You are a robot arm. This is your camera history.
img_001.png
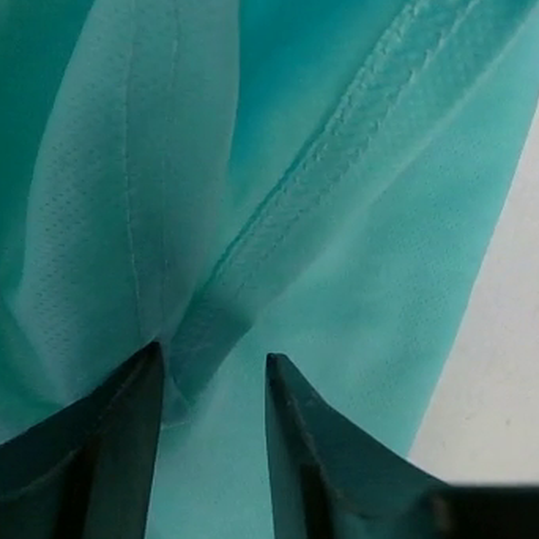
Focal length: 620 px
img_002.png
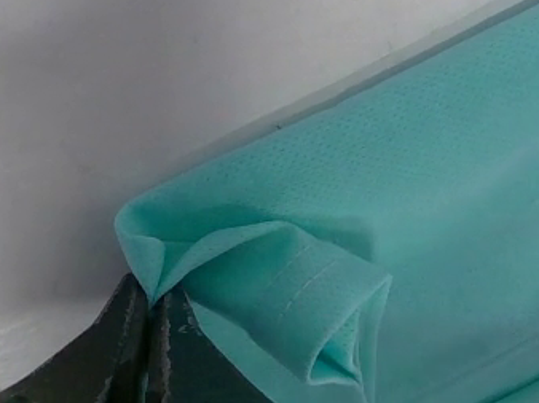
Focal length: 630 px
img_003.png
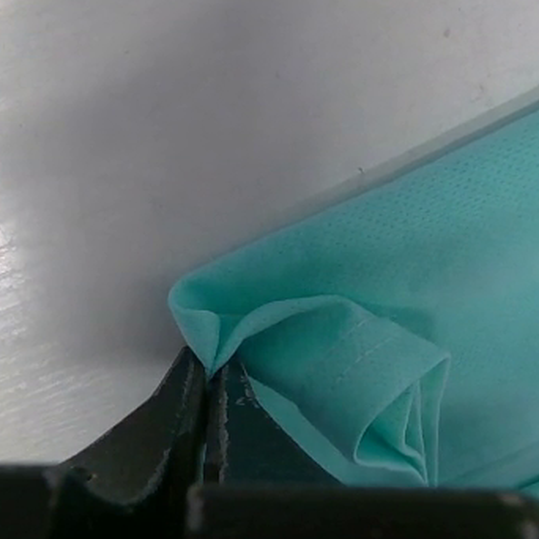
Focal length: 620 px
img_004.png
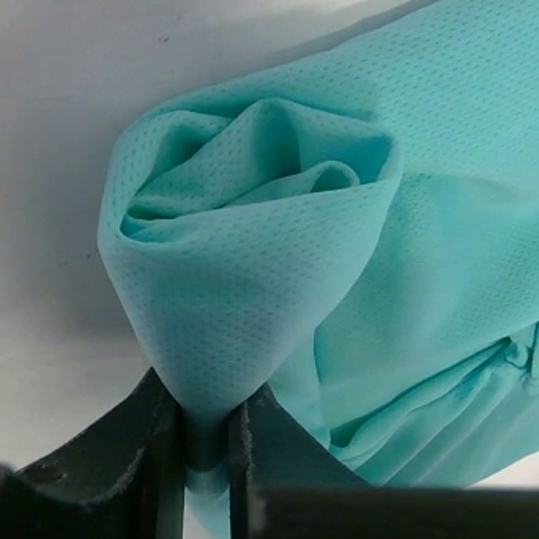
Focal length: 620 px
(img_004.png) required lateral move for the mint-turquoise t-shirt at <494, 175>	right
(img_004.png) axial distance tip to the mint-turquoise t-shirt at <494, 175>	3.2 cm
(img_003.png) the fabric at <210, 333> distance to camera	13.8 cm
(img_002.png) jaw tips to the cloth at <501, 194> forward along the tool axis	2.8 cm
